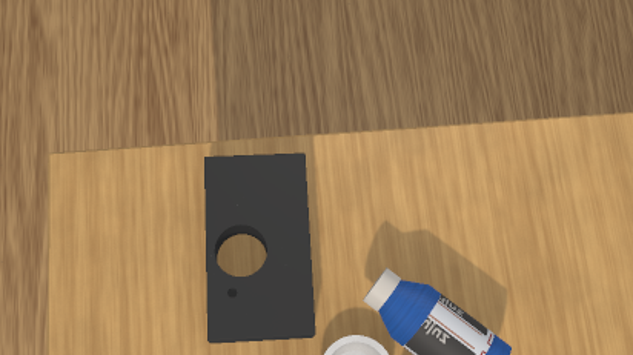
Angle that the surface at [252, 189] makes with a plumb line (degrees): 90
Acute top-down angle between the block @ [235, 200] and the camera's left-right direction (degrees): 87
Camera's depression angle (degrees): 74
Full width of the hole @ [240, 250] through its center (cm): 3.8
